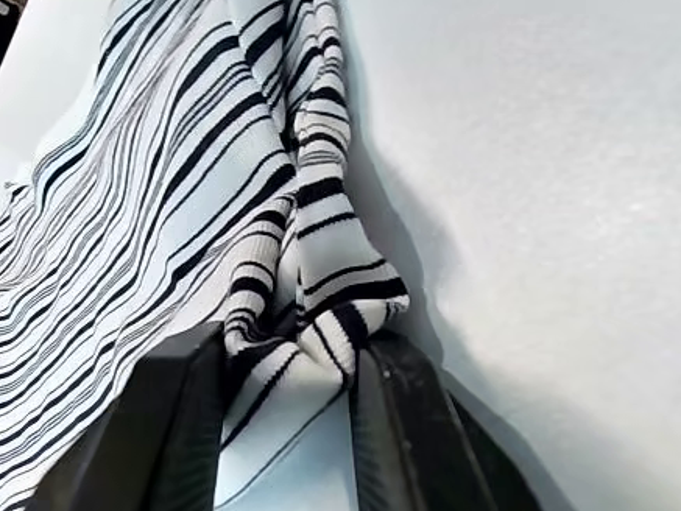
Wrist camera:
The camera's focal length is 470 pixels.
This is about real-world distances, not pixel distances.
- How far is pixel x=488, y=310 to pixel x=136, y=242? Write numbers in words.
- one hundred thirty-three millimetres
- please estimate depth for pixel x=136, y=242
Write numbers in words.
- one hundred seventy millimetres
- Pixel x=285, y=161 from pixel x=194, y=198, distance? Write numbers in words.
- thirty-eight millimetres
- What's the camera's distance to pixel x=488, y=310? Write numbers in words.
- eighty-five millimetres
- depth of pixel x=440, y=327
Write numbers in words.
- eighty-nine millimetres
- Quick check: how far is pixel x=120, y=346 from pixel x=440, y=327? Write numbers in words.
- one hundred twenty-two millimetres
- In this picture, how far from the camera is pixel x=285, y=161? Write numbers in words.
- one hundred twenty-two millimetres
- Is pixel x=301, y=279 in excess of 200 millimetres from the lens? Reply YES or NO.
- NO
